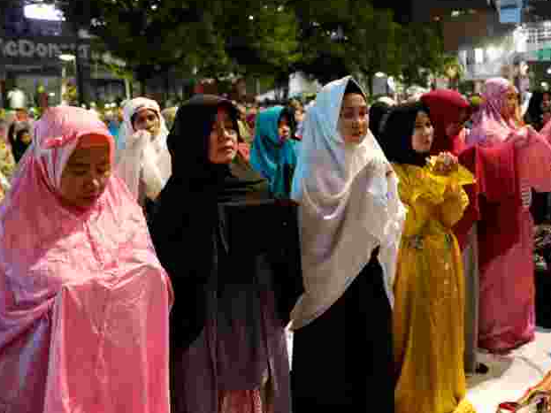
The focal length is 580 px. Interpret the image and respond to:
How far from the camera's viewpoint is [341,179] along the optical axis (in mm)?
2613

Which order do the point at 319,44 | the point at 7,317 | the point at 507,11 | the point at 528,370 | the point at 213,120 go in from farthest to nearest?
the point at 507,11
the point at 319,44
the point at 528,370
the point at 213,120
the point at 7,317

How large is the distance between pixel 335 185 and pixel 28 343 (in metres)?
1.33

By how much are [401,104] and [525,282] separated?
188 cm

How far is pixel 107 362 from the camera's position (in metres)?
1.92

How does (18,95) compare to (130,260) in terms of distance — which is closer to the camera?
(130,260)

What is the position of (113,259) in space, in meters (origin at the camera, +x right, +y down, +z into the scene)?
(-0.53, 0.17, 2.01)

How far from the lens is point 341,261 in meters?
2.56

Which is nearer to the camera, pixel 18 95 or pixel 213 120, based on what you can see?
pixel 213 120

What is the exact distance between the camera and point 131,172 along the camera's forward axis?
4456 millimetres

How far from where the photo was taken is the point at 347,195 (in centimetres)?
259

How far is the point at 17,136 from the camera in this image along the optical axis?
7554mm

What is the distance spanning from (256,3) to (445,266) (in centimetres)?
1808

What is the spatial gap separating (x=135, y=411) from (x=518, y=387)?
8.43 feet

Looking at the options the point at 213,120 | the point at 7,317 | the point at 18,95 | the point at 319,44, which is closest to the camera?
the point at 7,317

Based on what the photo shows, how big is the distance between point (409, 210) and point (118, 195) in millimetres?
1493

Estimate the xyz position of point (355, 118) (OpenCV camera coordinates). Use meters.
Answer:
(0.37, -0.40, 2.62)

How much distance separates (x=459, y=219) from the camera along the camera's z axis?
3361mm

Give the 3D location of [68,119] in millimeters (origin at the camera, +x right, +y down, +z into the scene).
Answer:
(-675, -288, 2003)

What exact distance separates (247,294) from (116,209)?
619mm

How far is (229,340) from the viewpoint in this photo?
2.38m

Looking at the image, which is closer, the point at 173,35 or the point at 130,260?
the point at 130,260

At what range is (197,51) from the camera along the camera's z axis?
55.8 feet
